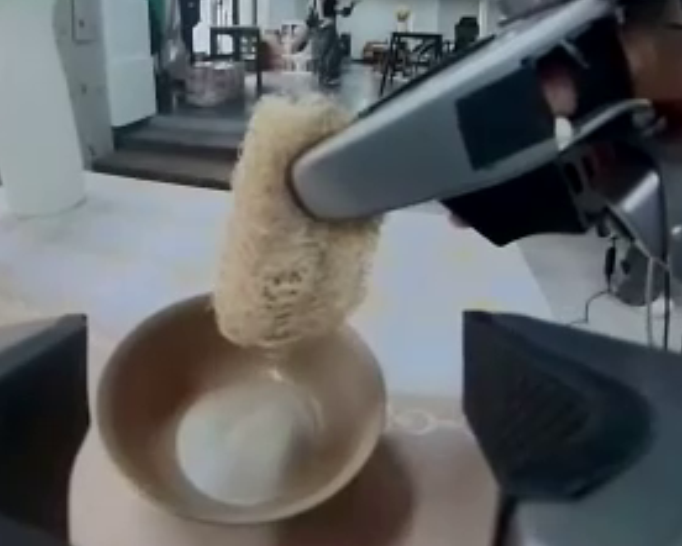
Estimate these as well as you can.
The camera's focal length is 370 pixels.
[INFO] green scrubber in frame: no
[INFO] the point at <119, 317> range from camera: 23.3 cm
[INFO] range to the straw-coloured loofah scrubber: 12.8 cm
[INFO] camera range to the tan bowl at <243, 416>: 18.2 cm
